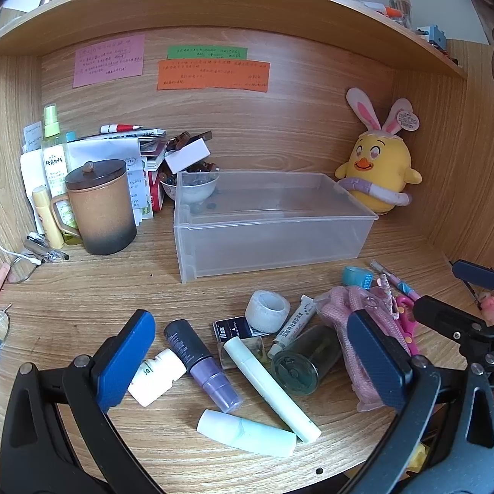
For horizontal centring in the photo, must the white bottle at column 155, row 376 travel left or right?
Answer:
right
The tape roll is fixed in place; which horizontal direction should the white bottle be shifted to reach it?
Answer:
right
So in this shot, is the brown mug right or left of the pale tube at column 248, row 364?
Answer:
left
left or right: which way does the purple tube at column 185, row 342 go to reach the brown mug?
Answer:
left
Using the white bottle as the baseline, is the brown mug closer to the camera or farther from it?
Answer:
farther
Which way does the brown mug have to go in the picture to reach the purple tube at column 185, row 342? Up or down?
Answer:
down
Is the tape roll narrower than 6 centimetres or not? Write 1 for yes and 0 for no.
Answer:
1
